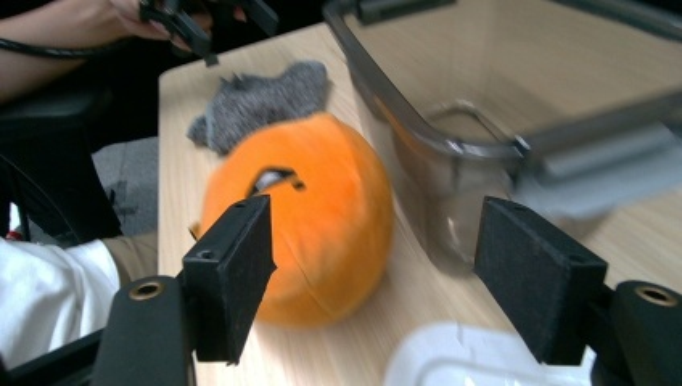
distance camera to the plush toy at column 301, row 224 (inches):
6
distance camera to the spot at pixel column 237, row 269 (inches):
3
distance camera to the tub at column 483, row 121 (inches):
14
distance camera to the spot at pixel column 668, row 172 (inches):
6
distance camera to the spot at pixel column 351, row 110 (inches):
16
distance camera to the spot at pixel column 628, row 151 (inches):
6
